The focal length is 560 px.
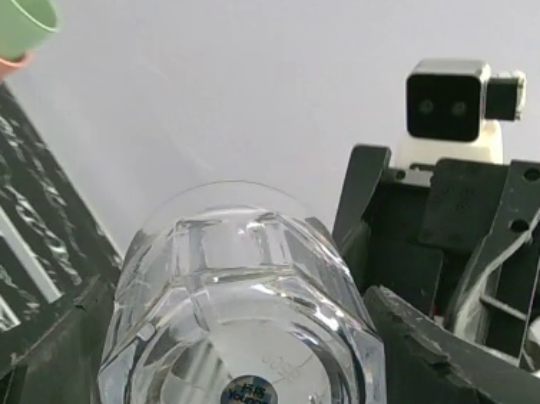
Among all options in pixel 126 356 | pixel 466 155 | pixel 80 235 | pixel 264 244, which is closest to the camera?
pixel 126 356

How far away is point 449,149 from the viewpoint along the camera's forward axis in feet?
1.08

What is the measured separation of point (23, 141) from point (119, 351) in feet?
2.04

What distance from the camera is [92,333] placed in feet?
0.37

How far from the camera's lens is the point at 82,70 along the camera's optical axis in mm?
775

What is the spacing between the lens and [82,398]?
10.7 centimetres

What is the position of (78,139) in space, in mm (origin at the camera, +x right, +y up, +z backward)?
(-276, 89, -798)

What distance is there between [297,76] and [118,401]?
66.5 centimetres

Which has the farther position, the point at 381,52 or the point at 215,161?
the point at 215,161

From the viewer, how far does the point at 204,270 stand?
0.437 feet

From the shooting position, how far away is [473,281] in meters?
0.23

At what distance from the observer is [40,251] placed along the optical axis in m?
0.59

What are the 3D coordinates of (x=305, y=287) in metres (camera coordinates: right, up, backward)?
(0.008, -0.020, -0.128)

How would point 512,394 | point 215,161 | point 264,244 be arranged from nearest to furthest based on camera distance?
1. point 512,394
2. point 264,244
3. point 215,161

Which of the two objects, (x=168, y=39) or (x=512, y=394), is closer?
(x=512, y=394)

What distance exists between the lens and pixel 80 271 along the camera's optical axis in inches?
25.17

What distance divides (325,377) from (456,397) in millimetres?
48

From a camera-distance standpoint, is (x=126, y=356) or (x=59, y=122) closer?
(x=126, y=356)

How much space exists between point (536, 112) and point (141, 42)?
1.728ft

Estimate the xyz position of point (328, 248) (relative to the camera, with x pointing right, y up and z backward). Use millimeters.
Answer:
(17, -13, -159)

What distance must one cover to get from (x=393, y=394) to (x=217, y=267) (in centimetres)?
4.9

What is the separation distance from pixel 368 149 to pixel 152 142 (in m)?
0.52

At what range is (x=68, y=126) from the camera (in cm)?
79.5
